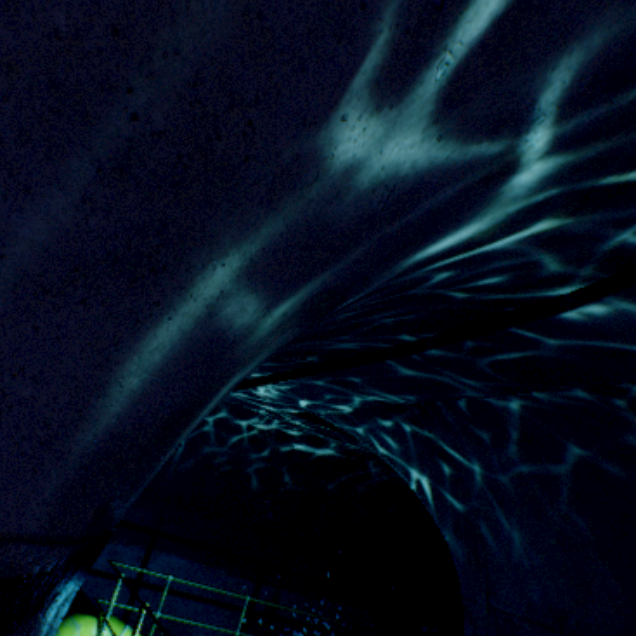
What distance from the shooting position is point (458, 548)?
597 centimetres

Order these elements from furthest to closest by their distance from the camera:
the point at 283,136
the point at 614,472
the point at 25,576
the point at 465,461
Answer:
1. the point at 465,461
2. the point at 614,472
3. the point at 25,576
4. the point at 283,136

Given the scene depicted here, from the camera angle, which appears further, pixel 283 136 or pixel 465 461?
pixel 465 461

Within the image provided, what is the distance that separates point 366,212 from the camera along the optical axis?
1198 millimetres

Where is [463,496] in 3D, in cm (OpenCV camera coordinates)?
(147, 187, 576)

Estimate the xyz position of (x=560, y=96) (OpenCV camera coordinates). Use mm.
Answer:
(484, -441, 1260)

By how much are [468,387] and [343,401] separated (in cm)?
174

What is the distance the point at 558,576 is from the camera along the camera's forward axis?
16.3 ft

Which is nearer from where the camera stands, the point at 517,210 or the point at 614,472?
the point at 517,210

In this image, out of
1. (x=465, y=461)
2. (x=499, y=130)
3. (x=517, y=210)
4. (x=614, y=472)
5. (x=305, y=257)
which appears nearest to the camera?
(x=305, y=257)

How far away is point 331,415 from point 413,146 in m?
5.85

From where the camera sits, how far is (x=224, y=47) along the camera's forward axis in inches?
28.1

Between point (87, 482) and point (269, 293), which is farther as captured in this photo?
point (269, 293)

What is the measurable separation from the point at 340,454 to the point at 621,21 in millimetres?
8305

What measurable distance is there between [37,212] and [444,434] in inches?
206

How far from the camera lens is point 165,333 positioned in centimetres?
95

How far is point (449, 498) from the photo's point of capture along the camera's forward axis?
5946 mm

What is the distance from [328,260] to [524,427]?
3923mm

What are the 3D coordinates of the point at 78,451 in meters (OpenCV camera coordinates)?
(-0.42, 0.24, 0.91)

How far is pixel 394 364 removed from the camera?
4.26 m

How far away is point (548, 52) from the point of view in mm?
1115

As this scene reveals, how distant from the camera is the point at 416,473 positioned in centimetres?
625

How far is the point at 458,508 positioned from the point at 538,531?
3.08 ft
